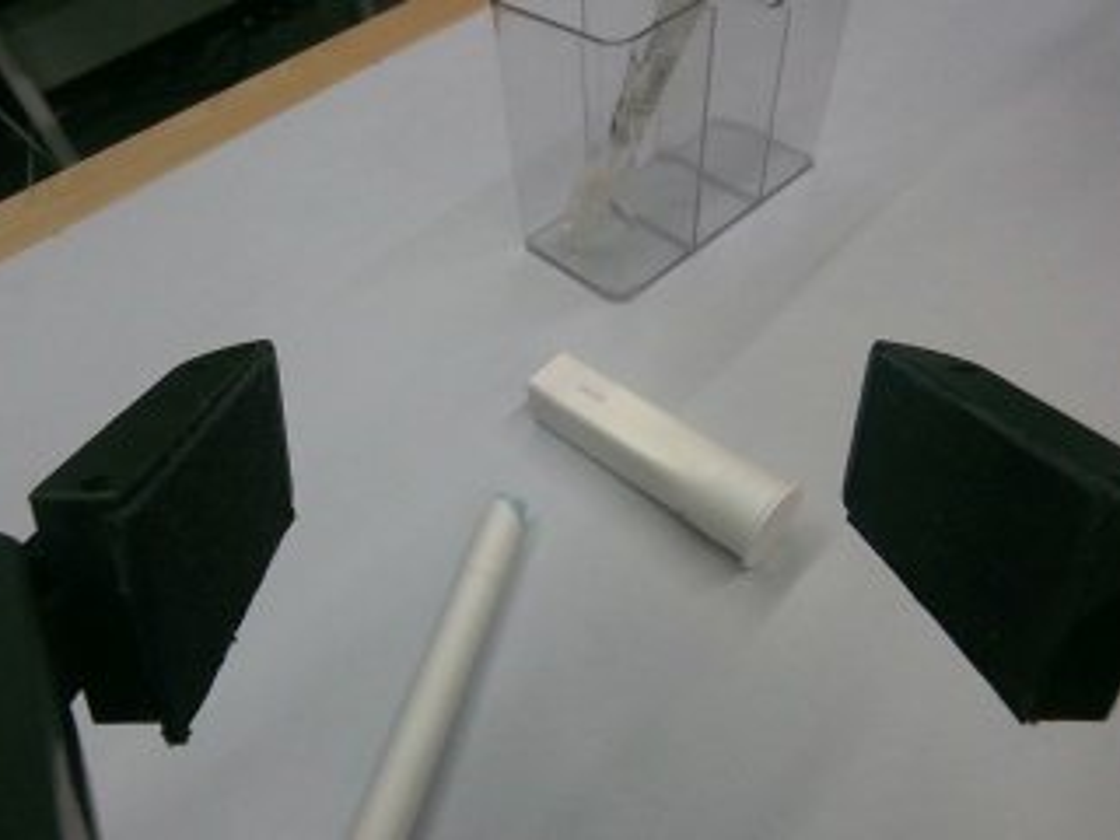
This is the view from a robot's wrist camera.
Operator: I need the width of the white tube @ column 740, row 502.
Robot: A gripper closing on the white tube @ column 740, row 502 needs an opening of about 0.9 in.
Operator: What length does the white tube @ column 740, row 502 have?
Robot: Measured end to end, the white tube @ column 740, row 502 is approximately 3.5 in.
